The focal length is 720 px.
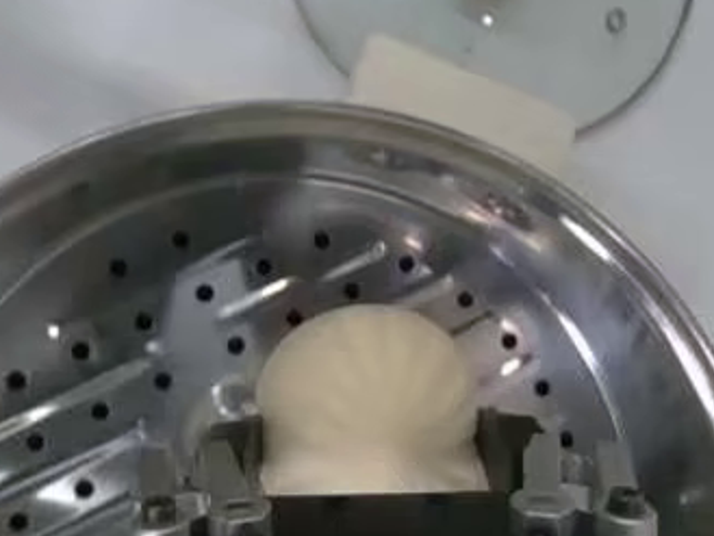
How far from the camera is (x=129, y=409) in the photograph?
0.265 m

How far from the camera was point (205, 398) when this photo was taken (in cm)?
27.2

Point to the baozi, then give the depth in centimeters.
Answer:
[370, 391], 23.1 centimeters

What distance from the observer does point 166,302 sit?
271 mm

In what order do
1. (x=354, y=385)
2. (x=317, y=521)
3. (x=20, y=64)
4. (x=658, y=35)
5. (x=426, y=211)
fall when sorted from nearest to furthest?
1. (x=317, y=521)
2. (x=354, y=385)
3. (x=426, y=211)
4. (x=20, y=64)
5. (x=658, y=35)

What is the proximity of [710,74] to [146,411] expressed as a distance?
42.4 cm

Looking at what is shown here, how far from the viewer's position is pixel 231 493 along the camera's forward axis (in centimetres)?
16.2

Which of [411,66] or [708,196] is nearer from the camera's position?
[411,66]

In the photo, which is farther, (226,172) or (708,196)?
(708,196)

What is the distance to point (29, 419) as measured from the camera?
25.8 centimetres

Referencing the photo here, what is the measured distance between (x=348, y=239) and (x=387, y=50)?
0.243 ft

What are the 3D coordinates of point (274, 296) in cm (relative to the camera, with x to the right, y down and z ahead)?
(-3.2, 1.1, 27.8)

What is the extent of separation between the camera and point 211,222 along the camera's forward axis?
0.898 ft

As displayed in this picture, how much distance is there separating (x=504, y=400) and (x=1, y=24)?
1.160ft

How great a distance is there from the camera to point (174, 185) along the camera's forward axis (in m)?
0.252

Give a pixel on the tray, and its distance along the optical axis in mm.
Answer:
(70, 409), 261 mm

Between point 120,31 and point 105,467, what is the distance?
274 millimetres

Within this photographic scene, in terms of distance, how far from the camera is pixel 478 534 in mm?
152

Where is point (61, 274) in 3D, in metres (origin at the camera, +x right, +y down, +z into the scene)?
(-0.108, 0.002, 0.262)
